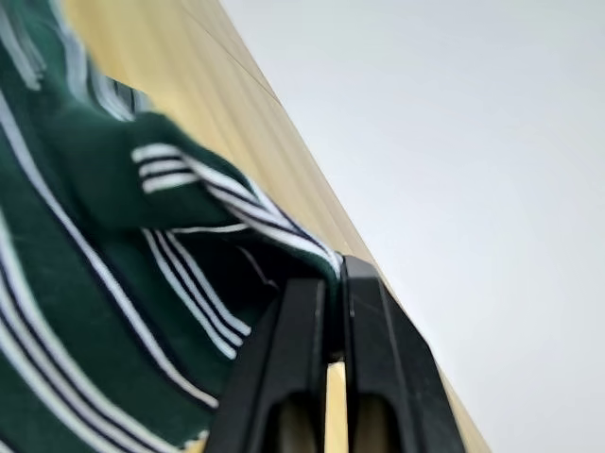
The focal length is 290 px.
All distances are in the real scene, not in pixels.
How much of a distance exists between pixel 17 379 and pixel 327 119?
0.676m

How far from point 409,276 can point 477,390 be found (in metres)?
0.264

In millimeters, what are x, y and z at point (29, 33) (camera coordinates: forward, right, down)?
(142, -142, -108)

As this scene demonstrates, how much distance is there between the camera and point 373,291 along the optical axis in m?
0.070

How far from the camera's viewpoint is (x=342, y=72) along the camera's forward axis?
642 mm

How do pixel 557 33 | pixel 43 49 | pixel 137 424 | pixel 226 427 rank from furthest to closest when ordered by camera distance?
pixel 557 33
pixel 43 49
pixel 137 424
pixel 226 427

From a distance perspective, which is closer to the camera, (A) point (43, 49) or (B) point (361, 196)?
(A) point (43, 49)

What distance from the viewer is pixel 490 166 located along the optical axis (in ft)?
1.842

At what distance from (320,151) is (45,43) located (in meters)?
0.567

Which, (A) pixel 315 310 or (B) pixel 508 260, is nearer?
(A) pixel 315 310

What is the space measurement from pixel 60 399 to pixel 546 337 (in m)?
0.703

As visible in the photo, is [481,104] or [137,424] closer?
[137,424]

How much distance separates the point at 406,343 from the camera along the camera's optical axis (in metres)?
0.061

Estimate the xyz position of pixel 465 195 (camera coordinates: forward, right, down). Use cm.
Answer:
(58.1, 32.1, -9.5)

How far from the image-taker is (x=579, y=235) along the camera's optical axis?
0.511 metres

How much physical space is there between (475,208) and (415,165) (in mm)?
147

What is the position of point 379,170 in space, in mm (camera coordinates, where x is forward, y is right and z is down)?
(637, 162, -161)

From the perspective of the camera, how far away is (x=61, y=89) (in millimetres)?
140

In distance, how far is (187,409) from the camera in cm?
11.5

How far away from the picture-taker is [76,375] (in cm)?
9.9

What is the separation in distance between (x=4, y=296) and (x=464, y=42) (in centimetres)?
74.6

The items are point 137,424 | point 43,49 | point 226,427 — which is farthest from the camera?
point 43,49

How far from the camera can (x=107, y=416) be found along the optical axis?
0.103m
